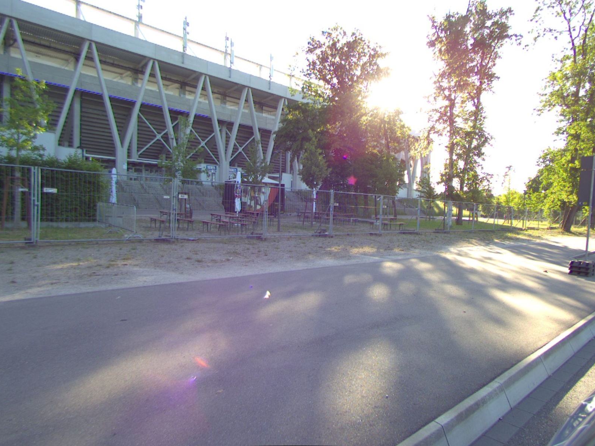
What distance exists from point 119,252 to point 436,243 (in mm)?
11667

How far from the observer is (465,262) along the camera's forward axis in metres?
10.3

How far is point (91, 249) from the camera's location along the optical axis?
9352mm

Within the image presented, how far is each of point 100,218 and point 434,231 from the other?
17.9 m

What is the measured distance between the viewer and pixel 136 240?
1159 centimetres

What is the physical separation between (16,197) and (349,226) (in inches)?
671

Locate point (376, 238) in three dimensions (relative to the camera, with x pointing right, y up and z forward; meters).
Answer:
(3.42, -0.65, 15.92)

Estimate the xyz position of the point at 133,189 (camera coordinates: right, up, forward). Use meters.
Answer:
(-20.33, 3.95, 45.68)

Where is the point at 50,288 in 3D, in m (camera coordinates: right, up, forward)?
(-3.62, -0.93, 5.42)

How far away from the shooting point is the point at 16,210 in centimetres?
1214

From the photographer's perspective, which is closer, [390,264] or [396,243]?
[390,264]

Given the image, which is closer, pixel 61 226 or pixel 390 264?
pixel 390 264

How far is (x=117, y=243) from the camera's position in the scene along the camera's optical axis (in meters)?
10.4

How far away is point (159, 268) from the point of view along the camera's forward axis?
736cm

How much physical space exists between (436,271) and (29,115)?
1285 centimetres

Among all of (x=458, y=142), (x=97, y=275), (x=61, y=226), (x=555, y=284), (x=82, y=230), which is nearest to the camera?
(x=97, y=275)

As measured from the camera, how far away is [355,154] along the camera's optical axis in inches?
1319

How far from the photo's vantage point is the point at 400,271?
325 inches

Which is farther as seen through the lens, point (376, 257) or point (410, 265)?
point (376, 257)

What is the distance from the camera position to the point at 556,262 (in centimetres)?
1126

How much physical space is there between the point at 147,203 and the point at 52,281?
38.4m

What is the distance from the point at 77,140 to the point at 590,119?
6141cm

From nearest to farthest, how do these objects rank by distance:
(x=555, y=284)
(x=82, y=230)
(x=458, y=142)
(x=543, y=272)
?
(x=555, y=284)
(x=543, y=272)
(x=82, y=230)
(x=458, y=142)
